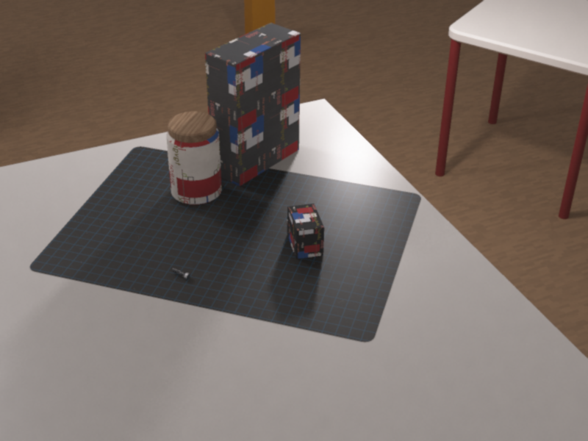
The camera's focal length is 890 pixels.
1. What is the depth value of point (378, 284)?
about 4.0 feet
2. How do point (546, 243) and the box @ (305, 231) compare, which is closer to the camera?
the box @ (305, 231)
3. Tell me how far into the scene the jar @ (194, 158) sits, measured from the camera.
about 4.4 feet
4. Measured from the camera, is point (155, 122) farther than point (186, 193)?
yes
